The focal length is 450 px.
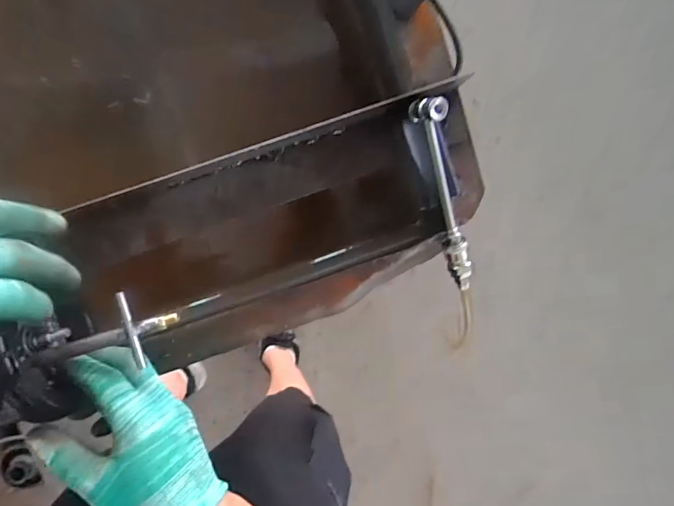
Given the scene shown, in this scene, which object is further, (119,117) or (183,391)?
(183,391)

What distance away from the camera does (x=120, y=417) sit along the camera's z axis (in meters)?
0.309

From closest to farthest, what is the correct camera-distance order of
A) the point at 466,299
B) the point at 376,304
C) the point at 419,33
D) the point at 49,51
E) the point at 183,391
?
the point at 419,33 < the point at 466,299 < the point at 49,51 < the point at 183,391 < the point at 376,304

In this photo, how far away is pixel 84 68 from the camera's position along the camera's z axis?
21.17 inches

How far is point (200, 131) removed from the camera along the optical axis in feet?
1.924

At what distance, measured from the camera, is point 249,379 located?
1.259 m

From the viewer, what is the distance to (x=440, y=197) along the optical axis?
379mm

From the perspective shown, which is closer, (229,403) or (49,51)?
(49,51)

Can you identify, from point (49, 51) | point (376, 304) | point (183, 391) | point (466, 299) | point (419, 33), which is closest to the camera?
point (419, 33)

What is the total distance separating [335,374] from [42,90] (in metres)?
0.964

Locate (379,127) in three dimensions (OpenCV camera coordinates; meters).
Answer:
(0.036, -0.107, 0.379)

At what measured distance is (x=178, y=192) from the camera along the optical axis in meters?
0.376

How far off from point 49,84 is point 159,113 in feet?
0.405

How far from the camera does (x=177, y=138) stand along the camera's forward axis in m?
0.584

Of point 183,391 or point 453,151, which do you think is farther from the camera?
point 183,391

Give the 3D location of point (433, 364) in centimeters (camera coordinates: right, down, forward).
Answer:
(24.2, 28.2, 112.3)

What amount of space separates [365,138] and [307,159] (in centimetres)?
5.3

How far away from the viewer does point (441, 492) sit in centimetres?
127.5

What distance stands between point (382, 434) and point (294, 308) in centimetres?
99.6

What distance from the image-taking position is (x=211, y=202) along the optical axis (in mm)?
380

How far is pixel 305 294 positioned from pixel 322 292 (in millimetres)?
16

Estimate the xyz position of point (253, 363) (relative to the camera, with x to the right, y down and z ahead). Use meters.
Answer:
(-0.226, 0.299, 1.213)

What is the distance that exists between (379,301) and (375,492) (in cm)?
59.2
